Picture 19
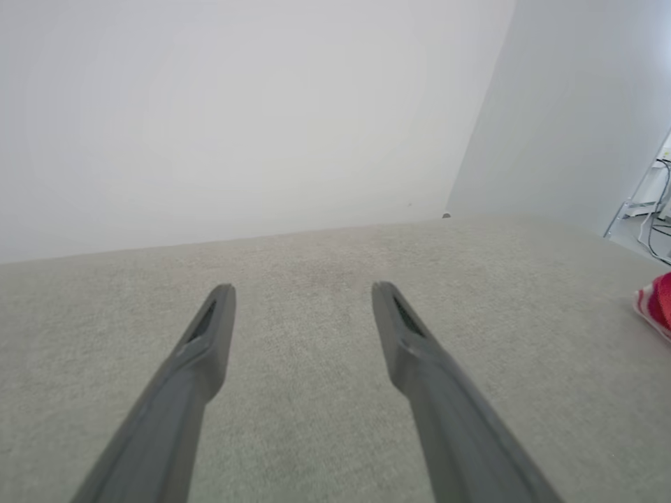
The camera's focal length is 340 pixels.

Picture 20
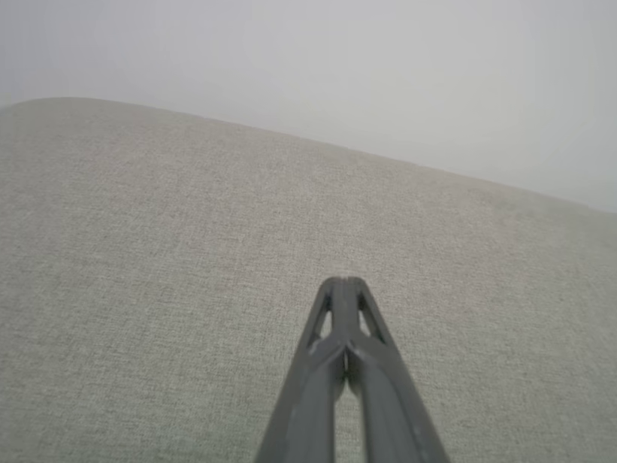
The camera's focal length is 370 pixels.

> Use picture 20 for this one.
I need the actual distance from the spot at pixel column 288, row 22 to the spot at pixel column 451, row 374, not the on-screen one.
20.9 inches
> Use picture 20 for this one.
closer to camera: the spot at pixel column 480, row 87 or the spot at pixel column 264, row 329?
The spot at pixel column 264, row 329
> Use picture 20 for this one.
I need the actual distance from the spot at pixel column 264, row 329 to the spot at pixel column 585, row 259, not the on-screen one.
12.7 inches
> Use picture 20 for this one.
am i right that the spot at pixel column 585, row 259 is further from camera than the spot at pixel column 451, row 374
Yep
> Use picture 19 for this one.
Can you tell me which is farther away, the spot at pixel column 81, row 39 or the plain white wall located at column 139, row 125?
The plain white wall located at column 139, row 125
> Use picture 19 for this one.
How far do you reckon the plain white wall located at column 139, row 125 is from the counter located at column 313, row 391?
14.6 inches
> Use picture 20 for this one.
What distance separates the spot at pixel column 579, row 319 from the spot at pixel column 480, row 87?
17.8 inches
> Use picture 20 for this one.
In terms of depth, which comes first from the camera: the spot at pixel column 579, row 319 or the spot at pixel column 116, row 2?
The spot at pixel column 579, row 319
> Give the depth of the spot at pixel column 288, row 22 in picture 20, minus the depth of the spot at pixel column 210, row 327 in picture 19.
18.4 inches
